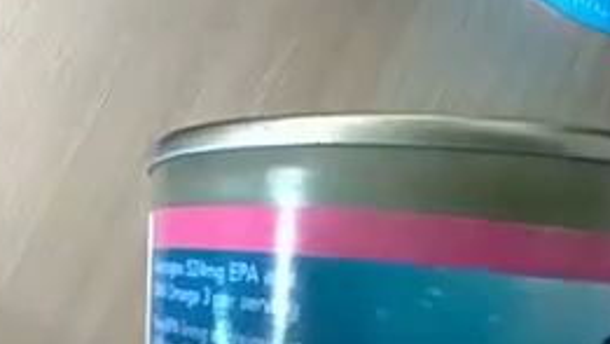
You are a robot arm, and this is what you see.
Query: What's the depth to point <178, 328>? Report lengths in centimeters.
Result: 8.0 cm.
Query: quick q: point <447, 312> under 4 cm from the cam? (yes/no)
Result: No.
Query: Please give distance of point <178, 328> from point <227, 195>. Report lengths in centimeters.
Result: 1.6 cm.
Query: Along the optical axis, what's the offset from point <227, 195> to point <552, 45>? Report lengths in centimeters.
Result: 7.7 cm.
